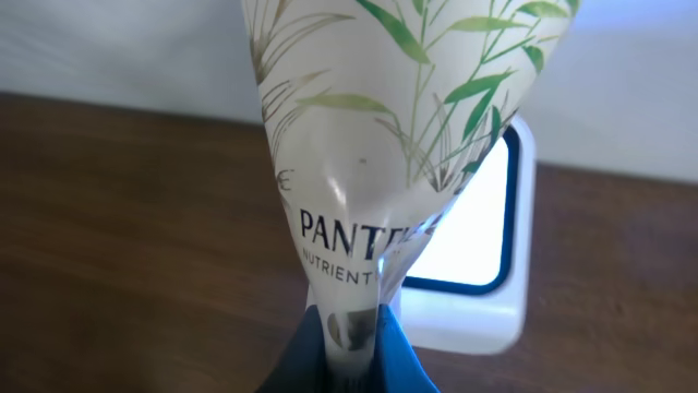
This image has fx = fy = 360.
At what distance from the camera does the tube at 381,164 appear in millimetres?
69
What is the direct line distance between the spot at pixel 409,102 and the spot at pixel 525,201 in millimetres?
132
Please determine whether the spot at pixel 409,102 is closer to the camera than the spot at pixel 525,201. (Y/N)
Y
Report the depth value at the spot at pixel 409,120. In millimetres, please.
68
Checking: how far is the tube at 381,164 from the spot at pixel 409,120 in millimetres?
10
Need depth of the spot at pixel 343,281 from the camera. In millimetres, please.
71
